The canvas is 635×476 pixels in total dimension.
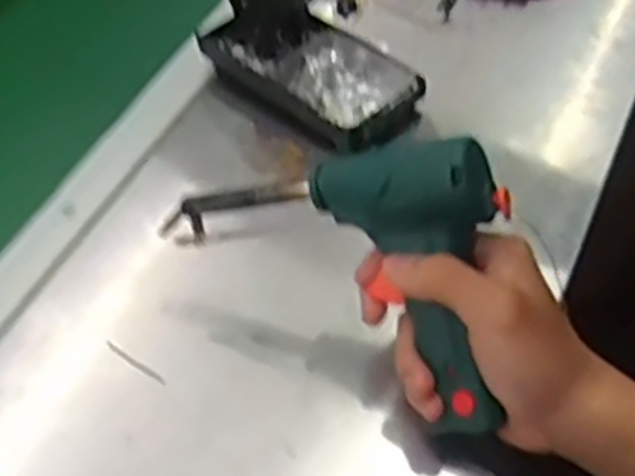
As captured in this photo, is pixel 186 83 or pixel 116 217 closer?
pixel 116 217

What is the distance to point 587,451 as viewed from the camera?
428 millimetres

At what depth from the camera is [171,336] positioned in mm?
541

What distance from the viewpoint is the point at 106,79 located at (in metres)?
1.006

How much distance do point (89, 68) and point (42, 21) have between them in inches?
2.69

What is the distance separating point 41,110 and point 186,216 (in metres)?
0.584

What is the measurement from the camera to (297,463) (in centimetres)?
46.0

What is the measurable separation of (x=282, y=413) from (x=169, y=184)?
0.196 metres

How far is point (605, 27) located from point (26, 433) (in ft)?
1.618

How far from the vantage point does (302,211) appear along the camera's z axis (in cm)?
47.1

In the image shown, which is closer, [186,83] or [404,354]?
[404,354]

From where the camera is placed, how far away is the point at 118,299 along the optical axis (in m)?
0.553

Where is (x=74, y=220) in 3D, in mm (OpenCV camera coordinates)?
(-163, -12, 606)

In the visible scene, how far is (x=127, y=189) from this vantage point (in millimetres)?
616

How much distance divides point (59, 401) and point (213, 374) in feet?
0.283

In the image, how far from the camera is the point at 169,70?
68.6 cm

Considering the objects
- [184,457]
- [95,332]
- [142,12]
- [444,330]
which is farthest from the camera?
[142,12]

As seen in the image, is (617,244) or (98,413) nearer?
(98,413)

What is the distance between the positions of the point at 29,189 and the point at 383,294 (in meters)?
0.721

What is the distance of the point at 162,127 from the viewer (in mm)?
647

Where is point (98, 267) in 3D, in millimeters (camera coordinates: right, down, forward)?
(-140, 19, 575)

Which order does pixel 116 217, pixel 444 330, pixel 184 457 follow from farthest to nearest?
pixel 116 217, pixel 184 457, pixel 444 330

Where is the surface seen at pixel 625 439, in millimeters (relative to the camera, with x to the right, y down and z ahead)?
(143, 94, 411)
